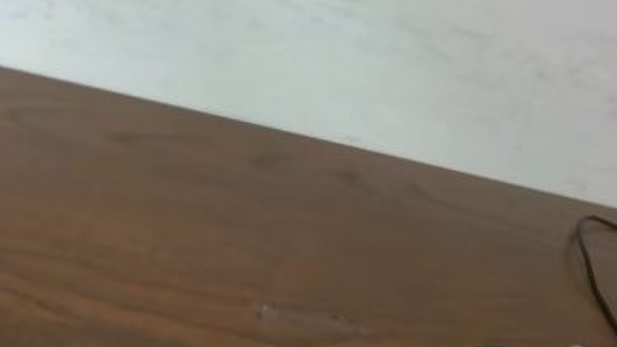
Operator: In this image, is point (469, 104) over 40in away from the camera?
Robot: nope
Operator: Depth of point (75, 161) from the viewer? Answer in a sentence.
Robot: The photo places point (75, 161) at a depth of 17.6in.
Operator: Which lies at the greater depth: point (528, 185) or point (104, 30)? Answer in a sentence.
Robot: Checking point (528, 185) against point (104, 30), the farther from the camera turns out to be point (528, 185).
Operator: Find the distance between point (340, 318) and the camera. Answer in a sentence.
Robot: Measured from the camera, point (340, 318) is 14.2in away.
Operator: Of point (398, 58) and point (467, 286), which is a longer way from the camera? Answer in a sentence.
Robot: From the camera's viewpoint, the farther of point (398, 58) and point (467, 286) is point (398, 58).
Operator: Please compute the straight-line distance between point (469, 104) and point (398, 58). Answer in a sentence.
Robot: The actual distance between point (469, 104) and point (398, 58) is close to 3.9in.
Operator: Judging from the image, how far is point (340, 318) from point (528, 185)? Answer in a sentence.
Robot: The distance of point (340, 318) from point (528, 185) is about 15.4in.
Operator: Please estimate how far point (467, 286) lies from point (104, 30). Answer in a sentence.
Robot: Measured in 3D, the distance from point (467, 286) to point (104, 30) is 17.3in.
